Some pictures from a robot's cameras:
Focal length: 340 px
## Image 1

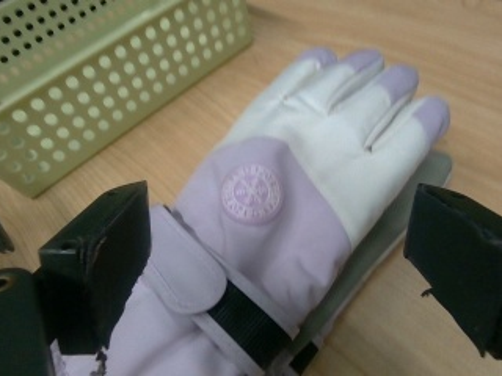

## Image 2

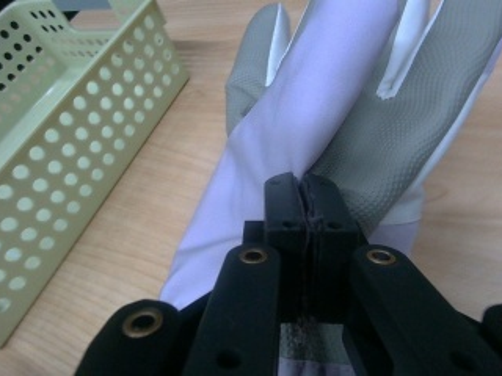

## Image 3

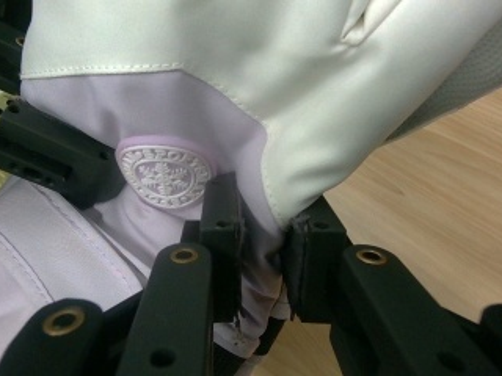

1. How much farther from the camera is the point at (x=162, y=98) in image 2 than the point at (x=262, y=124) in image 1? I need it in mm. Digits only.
124
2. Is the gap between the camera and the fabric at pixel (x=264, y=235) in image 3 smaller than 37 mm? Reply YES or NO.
NO
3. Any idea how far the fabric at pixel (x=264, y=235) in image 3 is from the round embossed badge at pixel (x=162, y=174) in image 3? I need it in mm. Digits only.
31
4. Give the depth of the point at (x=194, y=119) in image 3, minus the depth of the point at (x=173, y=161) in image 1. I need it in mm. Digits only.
-201
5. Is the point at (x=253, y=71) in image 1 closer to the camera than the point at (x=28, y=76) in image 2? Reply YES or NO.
YES
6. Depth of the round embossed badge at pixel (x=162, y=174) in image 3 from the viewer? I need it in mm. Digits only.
87
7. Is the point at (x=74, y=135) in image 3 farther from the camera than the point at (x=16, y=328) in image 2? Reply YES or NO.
NO
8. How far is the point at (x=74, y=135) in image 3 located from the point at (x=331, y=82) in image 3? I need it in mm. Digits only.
65
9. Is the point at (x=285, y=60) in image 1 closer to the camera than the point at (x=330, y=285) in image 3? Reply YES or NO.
NO
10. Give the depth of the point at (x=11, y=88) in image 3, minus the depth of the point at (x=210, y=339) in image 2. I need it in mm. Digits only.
61
